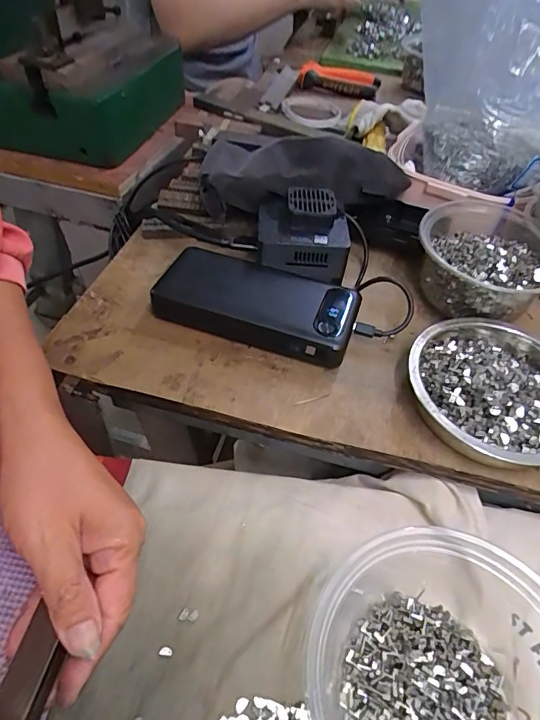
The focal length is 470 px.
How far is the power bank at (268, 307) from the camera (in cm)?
37.8
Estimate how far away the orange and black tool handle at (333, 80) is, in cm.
73.1
